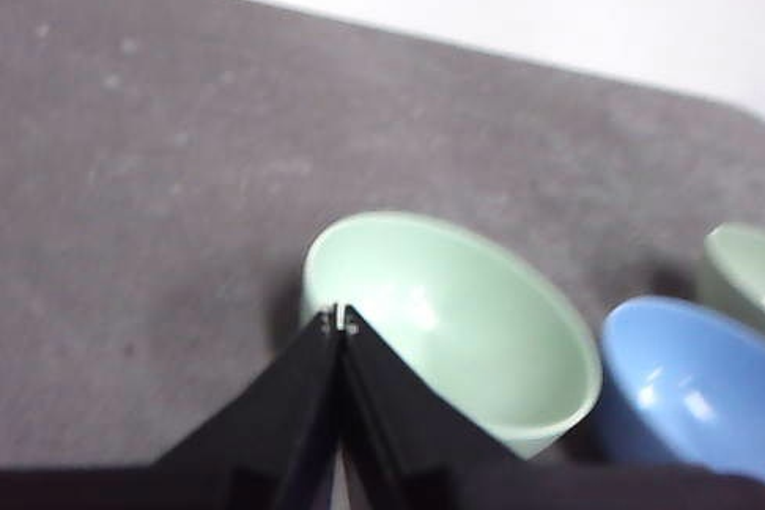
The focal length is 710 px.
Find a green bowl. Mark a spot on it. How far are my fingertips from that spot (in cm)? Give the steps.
Where the fingertips would meet: pixel (337, 329), depth ≈ 13.3 cm
Green bowl: pixel (485, 329), depth ≈ 36.9 cm
Ahead = object depth − fingertip depth = 36.9 − 13.3 = 23.6 cm
Right of the fingertips ≈ 7.6 cm
Down from the fingertips ≈ 4.8 cm
Straight-line distance = √(ahead² + right² + down²) = √(23.6² + 7.6² + 4.8²) = 25.3 cm
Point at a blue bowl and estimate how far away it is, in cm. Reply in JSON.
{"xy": [698, 389], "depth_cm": 39.4}
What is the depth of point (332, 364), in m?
0.109
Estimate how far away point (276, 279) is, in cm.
38.8
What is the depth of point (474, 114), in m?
0.715
